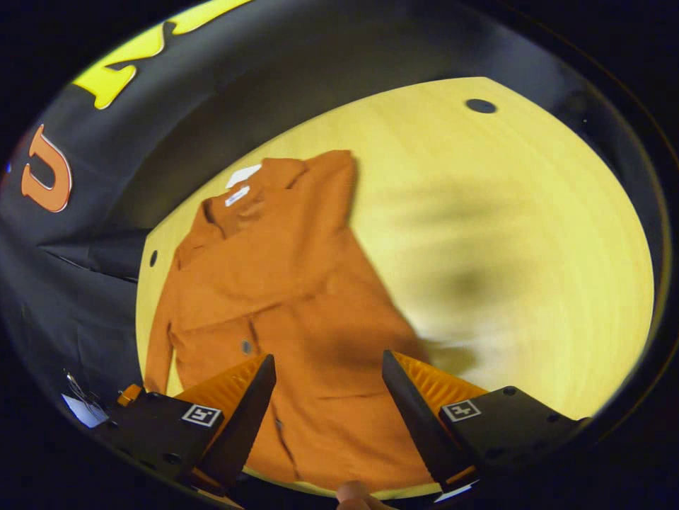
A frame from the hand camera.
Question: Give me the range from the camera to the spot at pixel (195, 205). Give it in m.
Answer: Around 0.463 metres.

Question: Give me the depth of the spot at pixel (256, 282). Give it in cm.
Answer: Around 25.8 centimetres.

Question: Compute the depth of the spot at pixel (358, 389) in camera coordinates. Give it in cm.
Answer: Around 17.5 centimetres.

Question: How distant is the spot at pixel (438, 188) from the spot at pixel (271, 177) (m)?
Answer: Around 0.240 metres.

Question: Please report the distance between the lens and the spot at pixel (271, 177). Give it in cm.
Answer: Around 32.2 centimetres.

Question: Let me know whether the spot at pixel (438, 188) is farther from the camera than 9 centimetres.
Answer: Yes.

